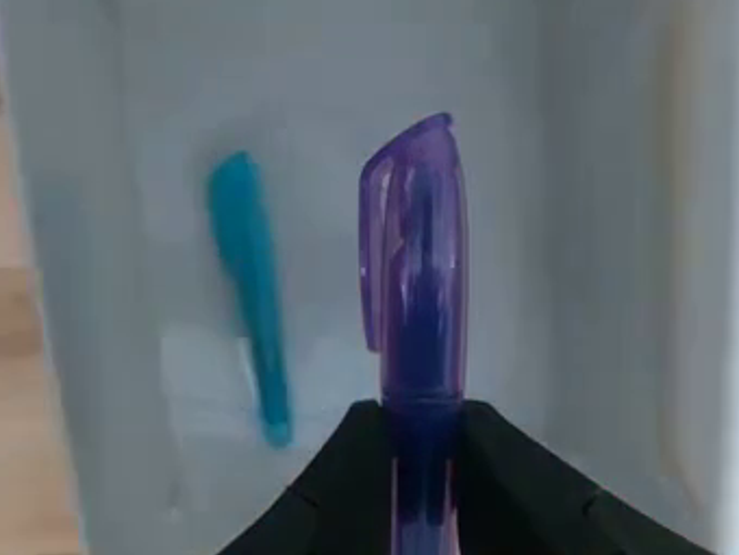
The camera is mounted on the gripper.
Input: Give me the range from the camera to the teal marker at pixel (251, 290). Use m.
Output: The depth is 0.213 m.
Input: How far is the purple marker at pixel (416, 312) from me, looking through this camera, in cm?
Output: It's 9.5 cm away.
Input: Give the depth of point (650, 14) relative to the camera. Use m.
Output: 0.220 m, roughly.
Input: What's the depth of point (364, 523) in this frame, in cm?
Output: Somewhere near 6.6 cm.
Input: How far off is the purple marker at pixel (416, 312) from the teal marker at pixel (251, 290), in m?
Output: Roughly 0.126 m in a straight line.
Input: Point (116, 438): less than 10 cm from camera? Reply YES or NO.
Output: NO
